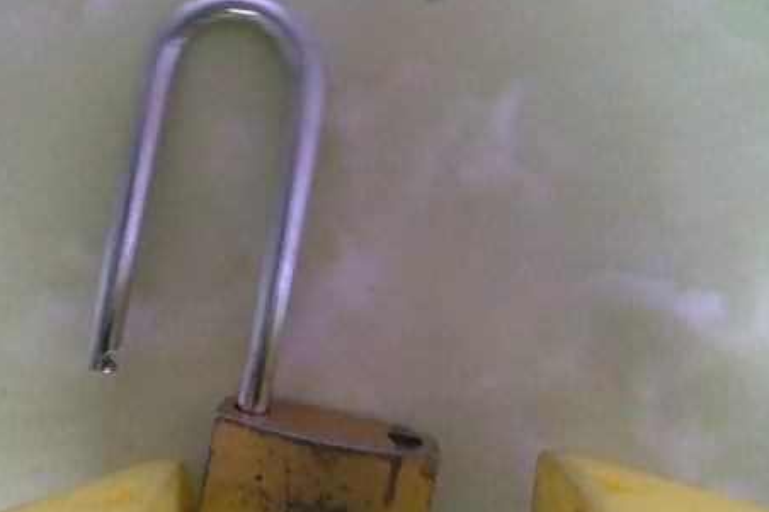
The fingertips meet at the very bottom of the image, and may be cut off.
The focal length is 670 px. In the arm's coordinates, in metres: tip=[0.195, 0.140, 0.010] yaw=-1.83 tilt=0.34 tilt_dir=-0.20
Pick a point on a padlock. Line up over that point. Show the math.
Padlock: pixel (315, 504)
Going straight down, the gripper lands at: (364, 488)
Offset right in the image: about -0.006 m
Offset up in the image: about 0.003 m
Image right, in the arm's axes = (cos(yaw), sin(yaw)) = (cos(-1.83), sin(-1.83)) = (-0.256, -0.967)
Image up, in the arm's axes = (-sin(yaw), cos(yaw)) = (0.967, -0.256)
Move = offset right * image right + offset up * image up = -0.006 * (-0.256, -0.967) + 0.003 * (0.967, -0.256) = (0.004, 0.005) m
New position = tip + move = (0.195, 0.140) + (0.004, 0.005) = (0.199, 0.145) m
Length of the move = sqrt(0.004^2 + 0.005^2) = 0.006 m
Already lined up (within 0.02 m)? 0.006 < 0.02, so yes
